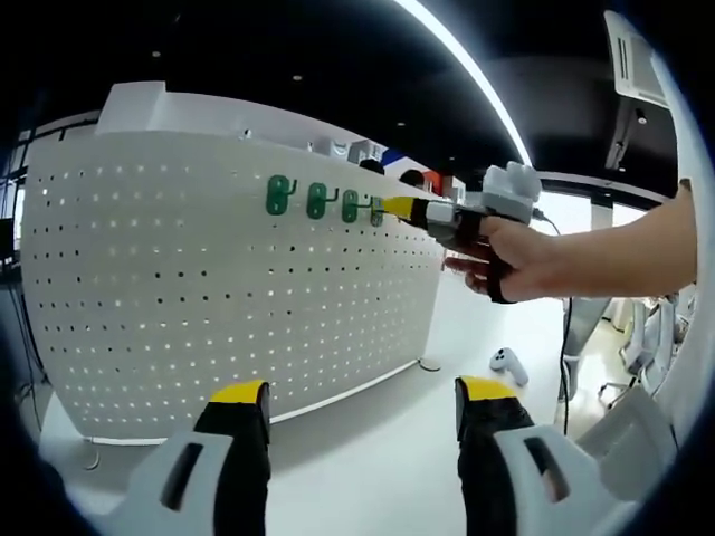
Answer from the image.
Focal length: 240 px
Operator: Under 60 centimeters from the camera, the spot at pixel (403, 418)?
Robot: yep
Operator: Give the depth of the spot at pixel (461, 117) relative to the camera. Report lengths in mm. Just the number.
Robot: 2549
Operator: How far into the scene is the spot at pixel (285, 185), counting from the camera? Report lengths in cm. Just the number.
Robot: 24.0
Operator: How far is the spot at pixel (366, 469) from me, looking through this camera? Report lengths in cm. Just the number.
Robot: 22.5
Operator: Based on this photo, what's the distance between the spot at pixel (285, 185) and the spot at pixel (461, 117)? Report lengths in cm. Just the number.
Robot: 343.1
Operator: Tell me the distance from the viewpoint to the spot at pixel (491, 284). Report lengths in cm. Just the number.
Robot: 24.4
